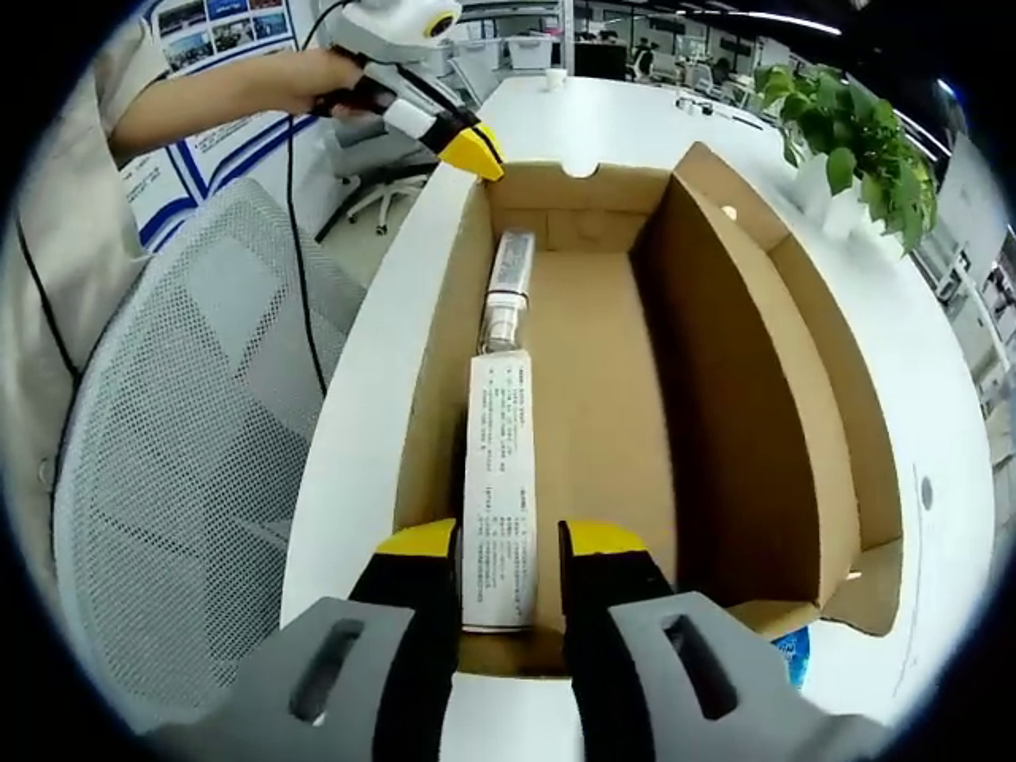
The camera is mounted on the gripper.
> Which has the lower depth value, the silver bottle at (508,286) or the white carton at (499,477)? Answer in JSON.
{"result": "white carton"}
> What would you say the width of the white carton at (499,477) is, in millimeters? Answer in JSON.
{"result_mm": 26}
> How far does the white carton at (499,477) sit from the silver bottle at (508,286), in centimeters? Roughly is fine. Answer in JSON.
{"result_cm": 14}
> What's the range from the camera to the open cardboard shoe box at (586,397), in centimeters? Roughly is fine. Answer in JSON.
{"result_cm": 21}
